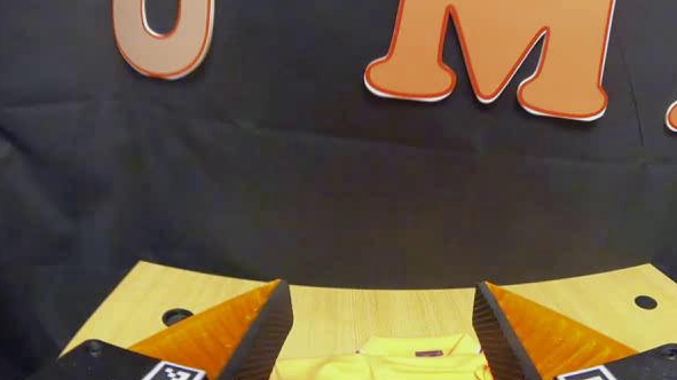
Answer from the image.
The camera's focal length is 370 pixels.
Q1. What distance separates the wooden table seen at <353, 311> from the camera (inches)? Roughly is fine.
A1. The depth is 23 in.

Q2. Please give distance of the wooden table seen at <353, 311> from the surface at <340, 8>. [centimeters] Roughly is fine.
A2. Just about 52 cm.

